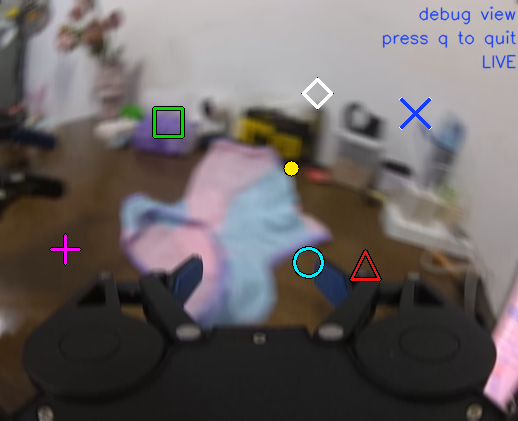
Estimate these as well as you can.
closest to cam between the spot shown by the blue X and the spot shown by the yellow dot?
The spot shown by the blue X.

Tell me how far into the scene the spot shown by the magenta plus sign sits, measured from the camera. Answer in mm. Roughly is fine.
Approx. 256 millimetres.

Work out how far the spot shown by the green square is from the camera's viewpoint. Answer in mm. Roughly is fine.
Approx. 495 millimetres.

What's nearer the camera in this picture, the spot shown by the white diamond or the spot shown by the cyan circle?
The spot shown by the cyan circle.

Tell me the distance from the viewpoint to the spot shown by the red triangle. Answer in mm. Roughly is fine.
Approx. 344 millimetres.

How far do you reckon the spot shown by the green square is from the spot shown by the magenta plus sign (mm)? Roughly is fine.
Approx. 351 millimetres.

